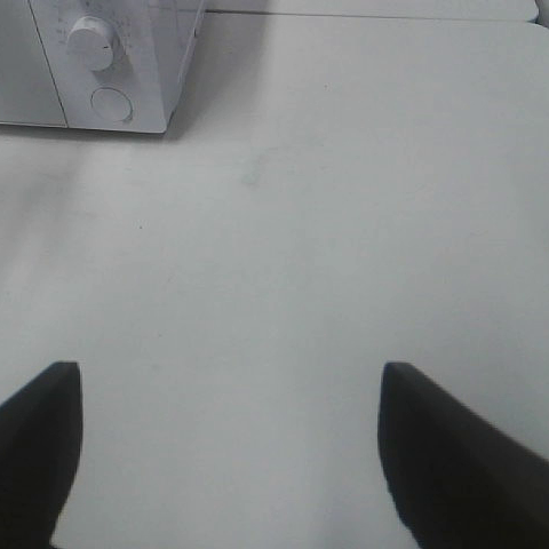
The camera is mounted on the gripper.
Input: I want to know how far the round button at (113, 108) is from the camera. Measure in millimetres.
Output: Roughly 503 mm.
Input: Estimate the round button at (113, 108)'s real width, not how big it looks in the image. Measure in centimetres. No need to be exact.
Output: 4 cm
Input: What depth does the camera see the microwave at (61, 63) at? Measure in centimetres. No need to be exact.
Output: Depth: 47 cm.
